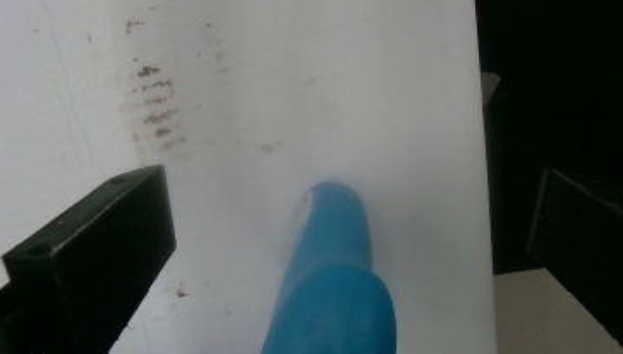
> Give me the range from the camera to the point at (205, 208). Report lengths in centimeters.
29.4 cm.
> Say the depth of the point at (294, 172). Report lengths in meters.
0.285 m.
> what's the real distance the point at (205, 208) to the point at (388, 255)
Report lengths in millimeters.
150 mm.
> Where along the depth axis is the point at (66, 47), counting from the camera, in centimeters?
26.8 cm.
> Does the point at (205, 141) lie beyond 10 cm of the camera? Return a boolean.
True
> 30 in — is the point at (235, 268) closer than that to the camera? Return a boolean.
True
